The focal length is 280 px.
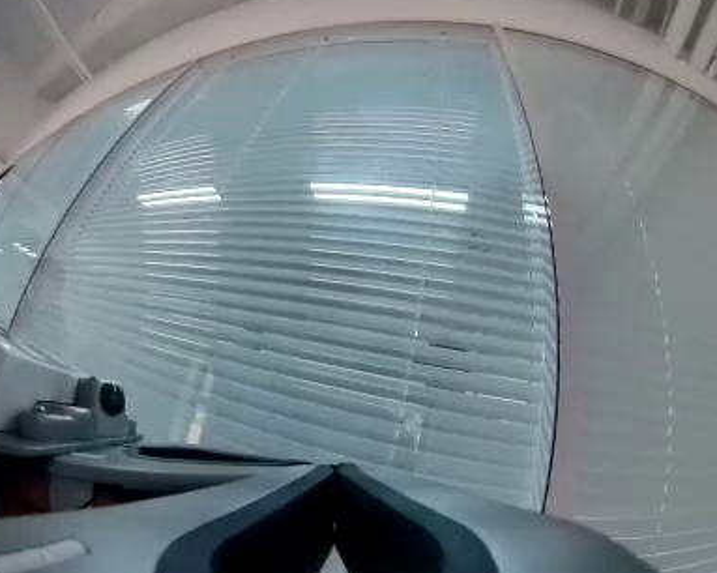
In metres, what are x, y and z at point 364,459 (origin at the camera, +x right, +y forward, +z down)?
(0.008, 0.237, 0.164)

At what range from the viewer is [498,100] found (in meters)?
0.468

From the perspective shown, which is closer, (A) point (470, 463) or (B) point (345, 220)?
(A) point (470, 463)

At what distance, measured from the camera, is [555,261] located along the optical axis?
305 millimetres

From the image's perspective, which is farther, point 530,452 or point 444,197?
point 444,197

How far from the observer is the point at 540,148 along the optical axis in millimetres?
391

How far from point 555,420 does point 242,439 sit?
322mm

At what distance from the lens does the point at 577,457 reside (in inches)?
8.20

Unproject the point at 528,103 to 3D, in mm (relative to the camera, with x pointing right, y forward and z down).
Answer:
(312, 446, -340)

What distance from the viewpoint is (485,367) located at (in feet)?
0.877

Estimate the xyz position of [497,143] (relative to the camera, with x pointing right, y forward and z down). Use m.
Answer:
(0.217, 0.412, -0.228)

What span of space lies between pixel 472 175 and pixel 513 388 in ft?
0.940

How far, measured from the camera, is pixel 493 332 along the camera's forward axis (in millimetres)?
283

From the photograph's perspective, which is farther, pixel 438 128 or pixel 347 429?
pixel 438 128

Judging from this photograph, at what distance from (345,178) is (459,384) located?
0.307m

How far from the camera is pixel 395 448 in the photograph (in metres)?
0.240

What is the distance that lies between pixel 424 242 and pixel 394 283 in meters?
0.066

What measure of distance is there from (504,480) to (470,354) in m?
0.127

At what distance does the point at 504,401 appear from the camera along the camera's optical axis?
24.9cm

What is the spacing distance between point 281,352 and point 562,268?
339mm

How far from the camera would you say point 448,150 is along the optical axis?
408mm
